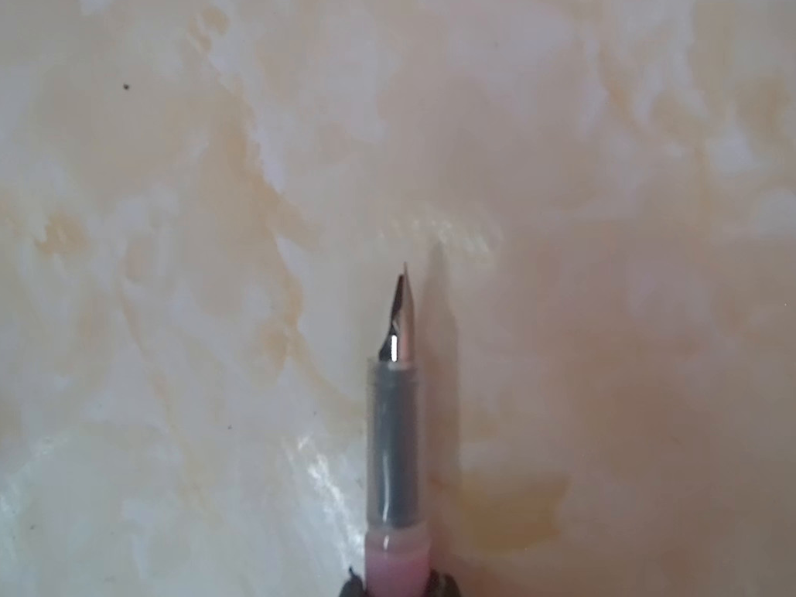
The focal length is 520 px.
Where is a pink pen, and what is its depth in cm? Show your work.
Position in the image: (396, 548)
Edge pixels: (367, 530), (428, 530)
Span in pixels = 428 − 367 = 61 px
Real span ≈ 1.1 cm
Depth = focal length × real span / span in pixels = 520 × 1.1 / 61 = 9.4 cm
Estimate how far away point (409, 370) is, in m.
0.097
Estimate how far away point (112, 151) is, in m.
0.116
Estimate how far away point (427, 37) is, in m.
0.095
